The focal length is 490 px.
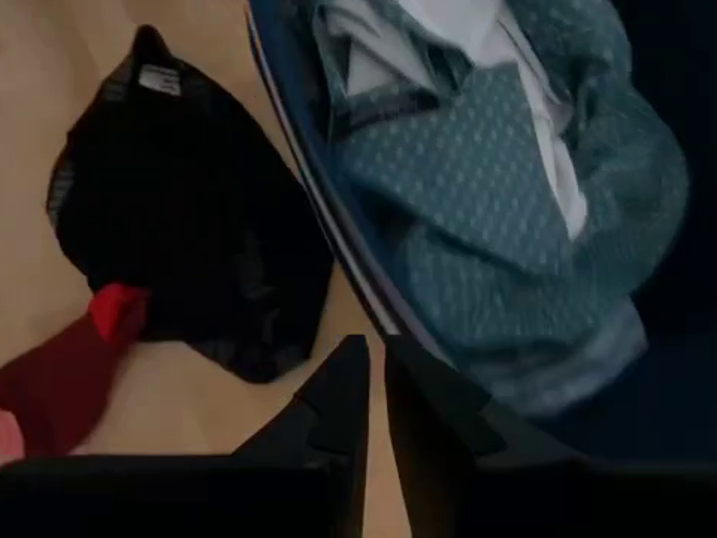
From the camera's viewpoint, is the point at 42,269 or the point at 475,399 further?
the point at 42,269

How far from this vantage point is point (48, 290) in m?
0.370

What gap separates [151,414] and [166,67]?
11.71 inches

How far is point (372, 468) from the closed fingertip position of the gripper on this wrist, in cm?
32.7

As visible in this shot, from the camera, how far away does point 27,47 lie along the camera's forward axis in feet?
1.307

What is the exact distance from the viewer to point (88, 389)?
36.0 centimetres

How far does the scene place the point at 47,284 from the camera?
370mm

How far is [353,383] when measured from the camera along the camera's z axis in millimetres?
79

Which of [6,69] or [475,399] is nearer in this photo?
[475,399]

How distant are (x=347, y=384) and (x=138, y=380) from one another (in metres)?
0.349

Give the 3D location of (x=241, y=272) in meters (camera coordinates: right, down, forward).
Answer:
(-0.096, 0.003, 0.393)

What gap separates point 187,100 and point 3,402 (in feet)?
0.928

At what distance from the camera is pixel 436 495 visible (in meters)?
0.074

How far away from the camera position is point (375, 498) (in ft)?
1.308

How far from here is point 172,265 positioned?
14.86 inches

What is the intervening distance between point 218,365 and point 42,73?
29.2 cm

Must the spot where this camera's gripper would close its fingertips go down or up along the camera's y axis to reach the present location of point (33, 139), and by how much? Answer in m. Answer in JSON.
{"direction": "up", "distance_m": 0.127}

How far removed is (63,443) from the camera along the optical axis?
34.8cm

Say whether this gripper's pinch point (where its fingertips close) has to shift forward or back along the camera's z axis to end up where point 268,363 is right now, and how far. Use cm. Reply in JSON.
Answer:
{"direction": "forward", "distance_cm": 27.6}

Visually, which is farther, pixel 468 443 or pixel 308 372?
pixel 308 372

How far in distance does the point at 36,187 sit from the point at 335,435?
422mm

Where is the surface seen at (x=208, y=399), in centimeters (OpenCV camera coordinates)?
(-12.1, 10.5, 38.2)

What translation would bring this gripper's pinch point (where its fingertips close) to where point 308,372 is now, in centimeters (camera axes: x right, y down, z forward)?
(-4.6, 6.8, 29.5)

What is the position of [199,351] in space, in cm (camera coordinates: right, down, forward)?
(-13.0, 6.7, 38.6)

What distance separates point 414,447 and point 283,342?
12.22 inches
